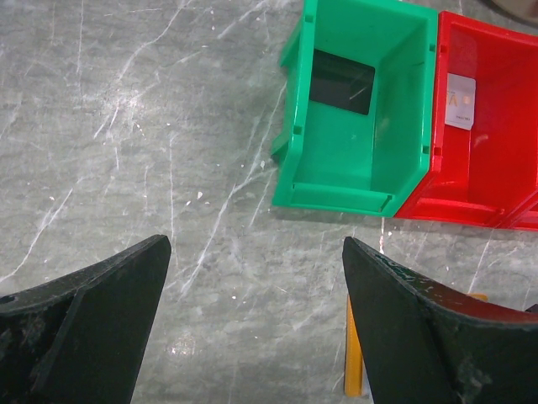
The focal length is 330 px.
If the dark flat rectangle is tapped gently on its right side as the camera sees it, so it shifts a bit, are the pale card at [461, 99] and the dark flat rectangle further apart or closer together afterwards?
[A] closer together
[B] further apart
[B] further apart

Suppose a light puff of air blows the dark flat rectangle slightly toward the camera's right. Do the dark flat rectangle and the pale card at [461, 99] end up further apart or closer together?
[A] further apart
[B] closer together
[B] closer together

